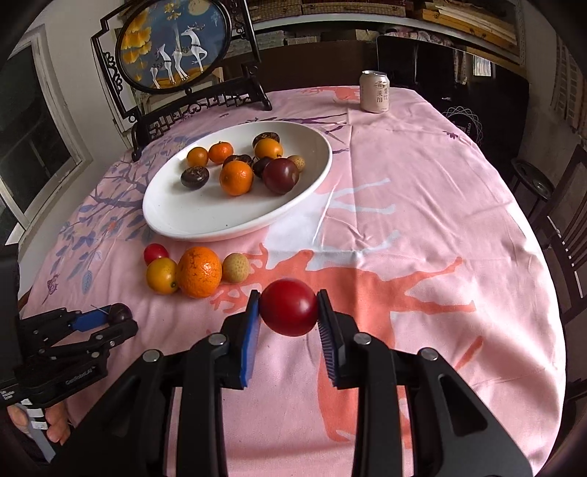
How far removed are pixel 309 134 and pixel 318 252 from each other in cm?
18.6

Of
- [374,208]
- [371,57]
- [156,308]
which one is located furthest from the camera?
[371,57]

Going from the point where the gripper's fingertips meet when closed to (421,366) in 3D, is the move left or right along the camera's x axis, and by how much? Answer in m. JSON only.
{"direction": "right", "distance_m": 0.042}

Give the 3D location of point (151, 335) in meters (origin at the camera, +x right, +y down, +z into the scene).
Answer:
(-0.132, 0.090, 0.170)

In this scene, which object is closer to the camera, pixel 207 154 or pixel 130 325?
pixel 130 325

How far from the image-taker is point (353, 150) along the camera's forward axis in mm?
300

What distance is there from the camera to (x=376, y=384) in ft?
0.167

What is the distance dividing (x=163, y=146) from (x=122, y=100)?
1.195 m

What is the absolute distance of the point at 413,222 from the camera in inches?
8.01

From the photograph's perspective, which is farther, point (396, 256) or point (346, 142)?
point (346, 142)

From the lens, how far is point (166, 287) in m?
0.180

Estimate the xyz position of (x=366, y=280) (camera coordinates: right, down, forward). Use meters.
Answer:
(0.061, 0.032, 0.172)

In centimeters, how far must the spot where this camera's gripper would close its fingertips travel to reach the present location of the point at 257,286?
7.0

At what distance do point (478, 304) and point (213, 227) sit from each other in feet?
0.885

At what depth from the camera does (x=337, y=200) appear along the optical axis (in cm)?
24.0

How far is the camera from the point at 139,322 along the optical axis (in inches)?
7.07

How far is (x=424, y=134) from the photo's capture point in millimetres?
307

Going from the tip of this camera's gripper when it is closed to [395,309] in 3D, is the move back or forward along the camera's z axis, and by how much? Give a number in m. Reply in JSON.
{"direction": "forward", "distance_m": 0.024}

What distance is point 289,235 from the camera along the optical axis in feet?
0.724

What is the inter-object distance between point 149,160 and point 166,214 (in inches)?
11.58

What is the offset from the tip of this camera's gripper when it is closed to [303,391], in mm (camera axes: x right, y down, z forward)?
(8, 68, 2)

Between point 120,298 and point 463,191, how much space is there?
433 mm

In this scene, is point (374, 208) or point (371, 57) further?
point (371, 57)

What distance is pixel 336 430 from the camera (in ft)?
0.352

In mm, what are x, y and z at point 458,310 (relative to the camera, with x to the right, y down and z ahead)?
(131, 55, 134)

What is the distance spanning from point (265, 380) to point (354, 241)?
14.0 centimetres

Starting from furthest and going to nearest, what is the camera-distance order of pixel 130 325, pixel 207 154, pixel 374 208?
pixel 207 154, pixel 374 208, pixel 130 325
